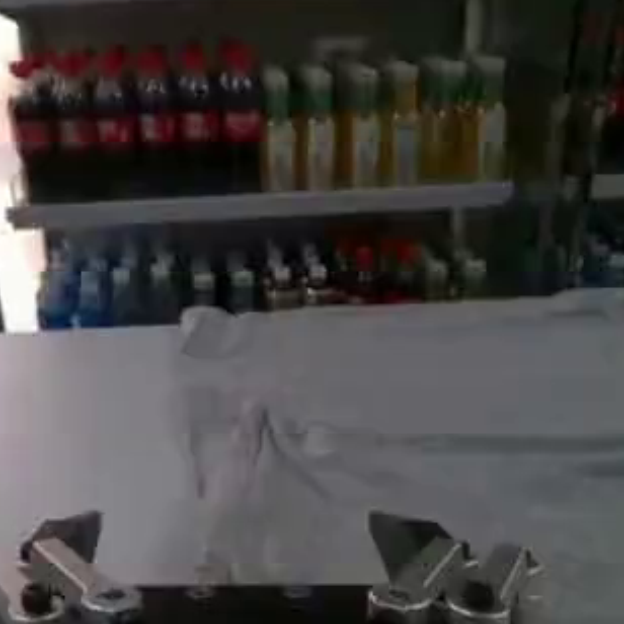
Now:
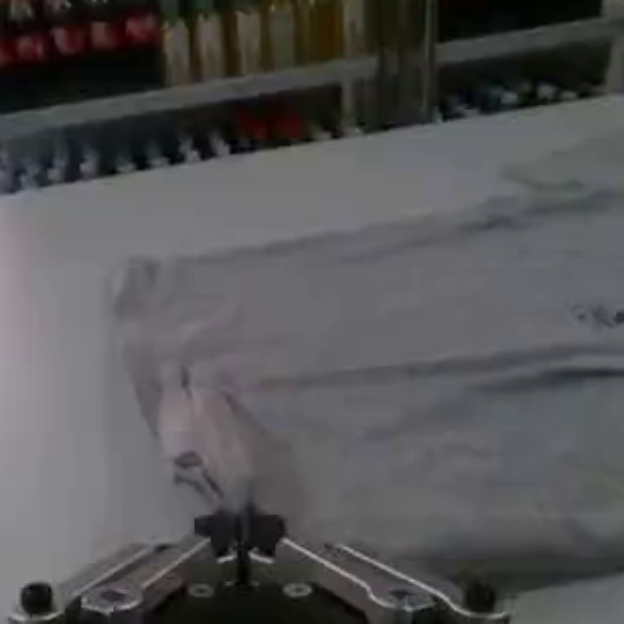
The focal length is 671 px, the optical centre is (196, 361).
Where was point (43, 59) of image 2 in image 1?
[126, 147]
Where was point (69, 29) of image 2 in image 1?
[160, 117]
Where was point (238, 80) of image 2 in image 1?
[347, 192]
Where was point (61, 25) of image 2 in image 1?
[151, 111]
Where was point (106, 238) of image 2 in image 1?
[217, 450]
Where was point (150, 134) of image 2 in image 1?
[236, 242]
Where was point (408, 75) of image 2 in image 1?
[548, 209]
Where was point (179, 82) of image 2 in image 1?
[279, 187]
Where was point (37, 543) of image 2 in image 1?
out of view
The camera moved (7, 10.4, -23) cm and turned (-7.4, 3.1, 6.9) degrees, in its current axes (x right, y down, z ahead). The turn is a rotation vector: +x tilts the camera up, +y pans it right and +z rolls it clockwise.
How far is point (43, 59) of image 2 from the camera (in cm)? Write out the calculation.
Same point in image 1: (126, 147)
Lens distortion: small
Without the rotation = (126, 147) rotated by (7.4, -3.1, -6.9) degrees = (52, 58)
Disparity in x = 52 - 43 = 9 px, too small to triangulate
Depth by eye: about 131.8 cm
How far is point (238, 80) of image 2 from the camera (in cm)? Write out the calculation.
Same point in image 1: (347, 192)
Lens distortion: small
Without the rotation = (347, 192) rotated by (7.4, -3.1, -6.9) degrees = (288, 83)
Disparity in x = 288 - 238 = 50 px
Pixels from centre = 288 - 196 = 92 px
Depth = (focal length * move right - pixels from centre * move ahead) / disparity = (671 * 7 - 92 * (-23)) / 50 = (4697 - (-2116)) / 50 = 6813 / 50 = 136.3 cm
